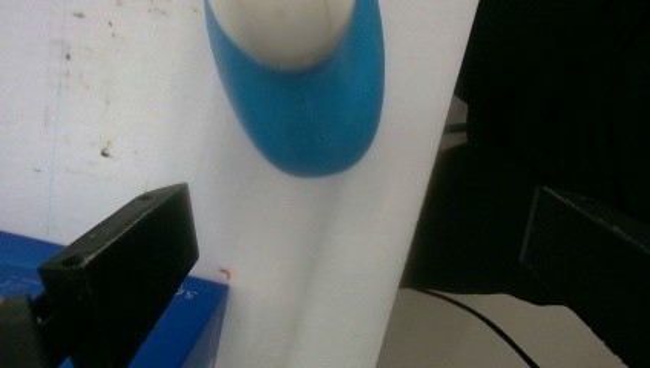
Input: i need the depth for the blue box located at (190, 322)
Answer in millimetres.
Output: Along the camera's viewing axis, the blue box located at (190, 322) is 222 mm out.
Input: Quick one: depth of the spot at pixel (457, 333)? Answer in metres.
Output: The spot at pixel (457, 333) appears at a camera distance of 1.033 m.
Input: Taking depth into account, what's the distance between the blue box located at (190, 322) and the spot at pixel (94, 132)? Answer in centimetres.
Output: As the crow flies, the blue box located at (190, 322) to the spot at pixel (94, 132) is 16.7 cm.
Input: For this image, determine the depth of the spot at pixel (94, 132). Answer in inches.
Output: The estimated depth of the spot at pixel (94, 132) from the camera is 10.3 in.
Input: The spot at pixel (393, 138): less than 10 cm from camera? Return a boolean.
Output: false
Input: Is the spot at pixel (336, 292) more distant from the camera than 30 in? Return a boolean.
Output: false
